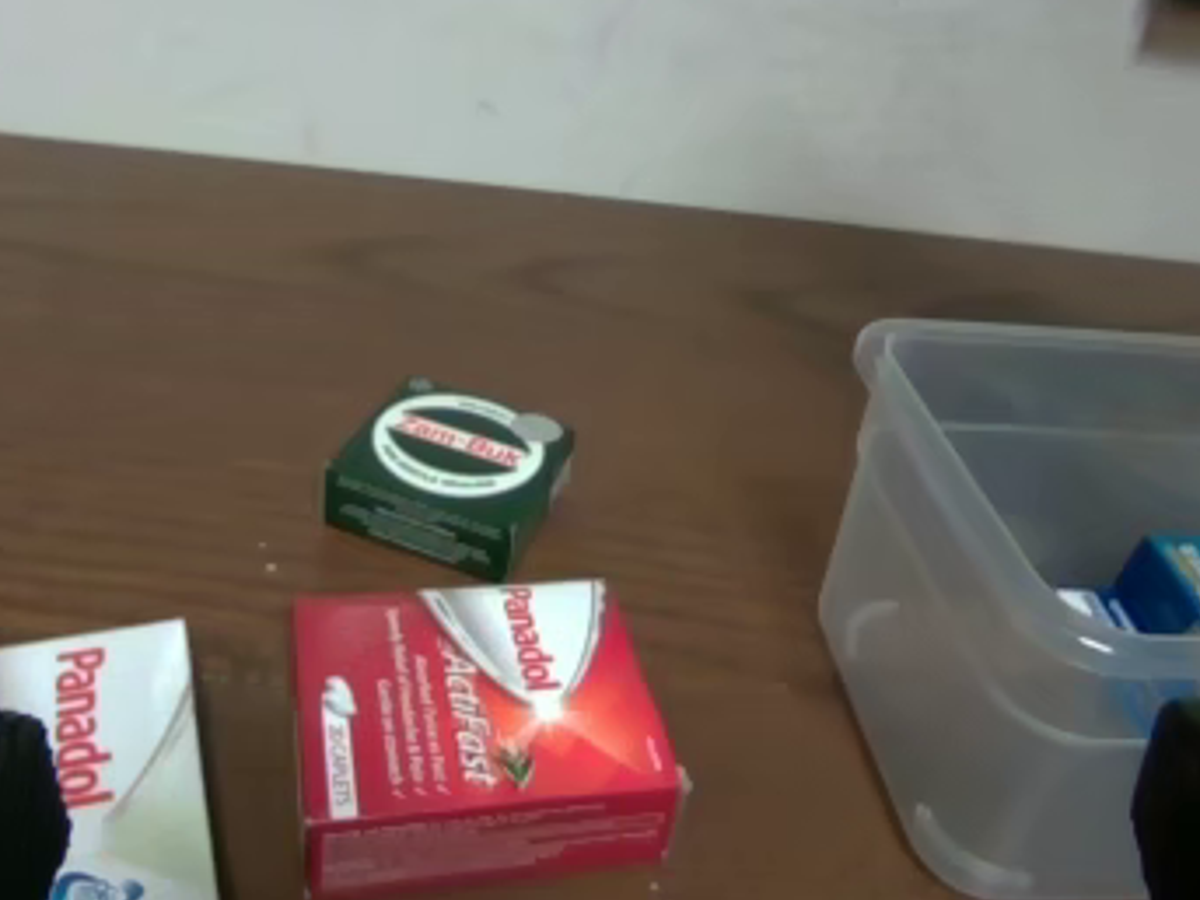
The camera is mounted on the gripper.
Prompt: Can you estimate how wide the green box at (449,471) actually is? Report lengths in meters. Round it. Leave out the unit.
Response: 0.07

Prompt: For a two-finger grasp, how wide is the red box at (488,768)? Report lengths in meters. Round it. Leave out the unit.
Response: 0.09

